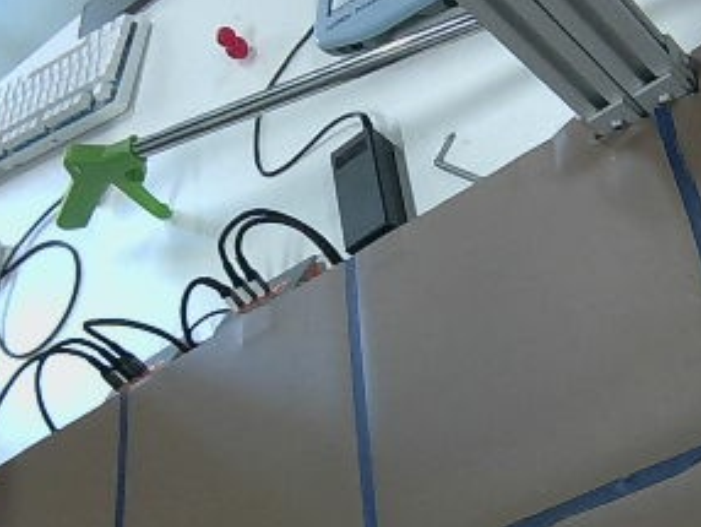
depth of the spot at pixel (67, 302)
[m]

1.182

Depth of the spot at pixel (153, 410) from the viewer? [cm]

87.5

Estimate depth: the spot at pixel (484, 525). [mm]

617

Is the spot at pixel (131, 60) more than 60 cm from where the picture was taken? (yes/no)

Yes

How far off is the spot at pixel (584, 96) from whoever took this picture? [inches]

25.1

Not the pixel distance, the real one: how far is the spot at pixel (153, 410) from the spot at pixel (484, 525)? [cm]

34.2

